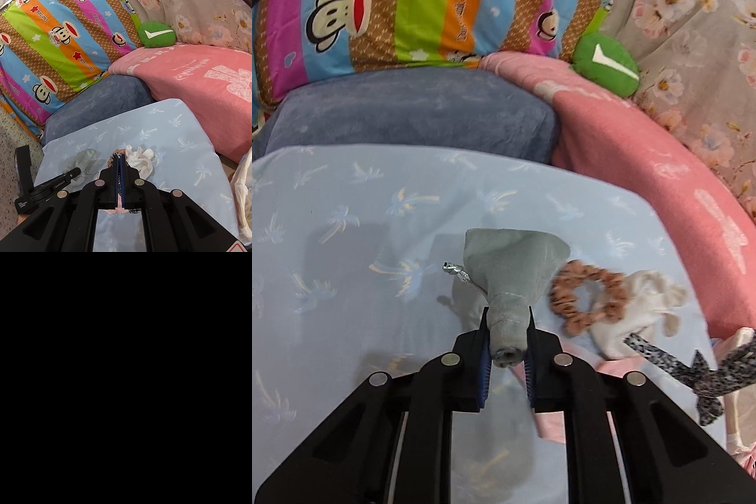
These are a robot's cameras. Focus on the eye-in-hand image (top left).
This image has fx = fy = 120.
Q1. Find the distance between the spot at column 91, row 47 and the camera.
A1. 75.5 cm

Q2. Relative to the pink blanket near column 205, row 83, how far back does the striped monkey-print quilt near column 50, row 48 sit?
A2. 26.6 cm

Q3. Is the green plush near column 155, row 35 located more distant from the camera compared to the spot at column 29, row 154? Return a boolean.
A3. true

